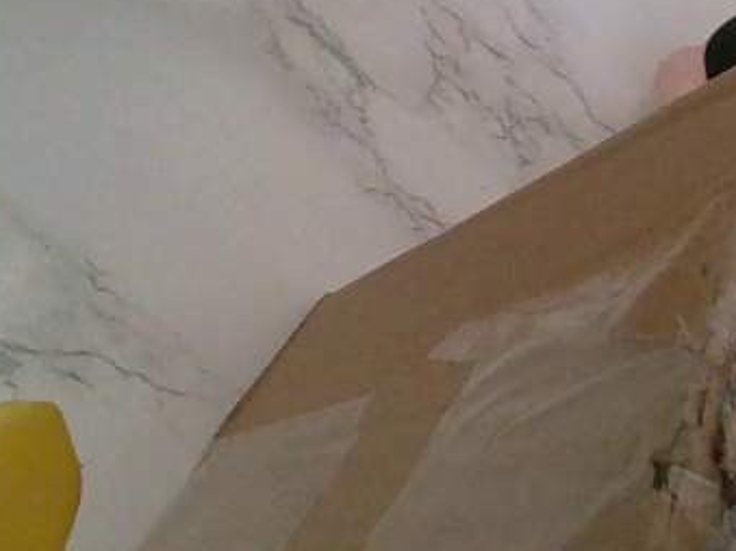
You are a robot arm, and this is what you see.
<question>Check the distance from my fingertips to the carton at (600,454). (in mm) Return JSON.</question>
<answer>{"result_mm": 16}</answer>
